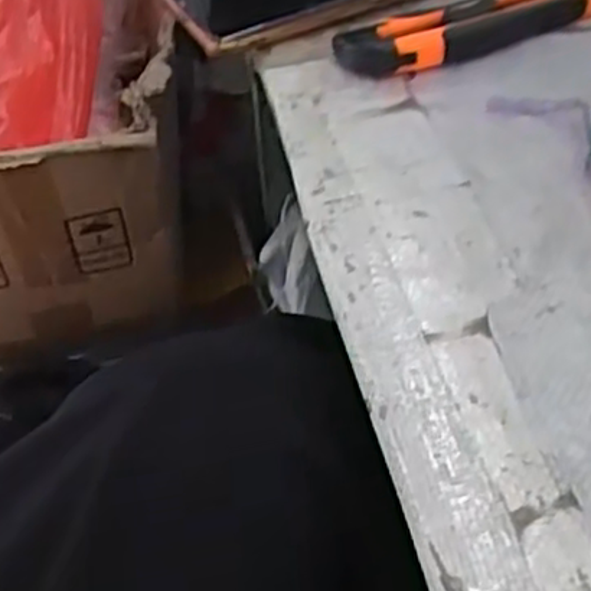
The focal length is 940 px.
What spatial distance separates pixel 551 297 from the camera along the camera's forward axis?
1.189 feet

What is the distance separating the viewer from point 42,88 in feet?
2.26

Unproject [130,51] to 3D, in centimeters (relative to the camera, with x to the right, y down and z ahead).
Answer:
(-15.3, -22.6, 86.3)

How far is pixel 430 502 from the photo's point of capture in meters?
0.30

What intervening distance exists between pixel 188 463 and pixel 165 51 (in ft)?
1.21

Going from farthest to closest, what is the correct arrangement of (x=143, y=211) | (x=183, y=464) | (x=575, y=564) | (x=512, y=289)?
(x=143, y=211)
(x=512, y=289)
(x=183, y=464)
(x=575, y=564)

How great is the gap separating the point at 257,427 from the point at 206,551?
4.9cm

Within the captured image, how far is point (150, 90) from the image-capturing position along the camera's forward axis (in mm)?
614

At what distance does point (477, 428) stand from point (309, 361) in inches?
2.82

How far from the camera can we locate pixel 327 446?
0.34m

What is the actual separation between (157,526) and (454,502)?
107 mm

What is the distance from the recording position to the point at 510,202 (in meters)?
0.40

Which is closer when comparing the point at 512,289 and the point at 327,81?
the point at 512,289

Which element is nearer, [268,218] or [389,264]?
[389,264]

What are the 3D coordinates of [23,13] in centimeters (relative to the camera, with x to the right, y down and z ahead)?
(-20.7, -21.5, 70.8)

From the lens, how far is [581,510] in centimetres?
29.3

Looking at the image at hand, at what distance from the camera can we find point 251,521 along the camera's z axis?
342mm

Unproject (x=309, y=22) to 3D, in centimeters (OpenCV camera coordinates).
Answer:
(0.7, -14.1, 48.5)

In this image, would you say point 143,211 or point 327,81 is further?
point 143,211

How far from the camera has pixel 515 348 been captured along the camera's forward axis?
1.125ft

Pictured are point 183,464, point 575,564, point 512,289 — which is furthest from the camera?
point 512,289

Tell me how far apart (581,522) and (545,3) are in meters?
0.29

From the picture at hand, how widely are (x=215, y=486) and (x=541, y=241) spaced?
163mm
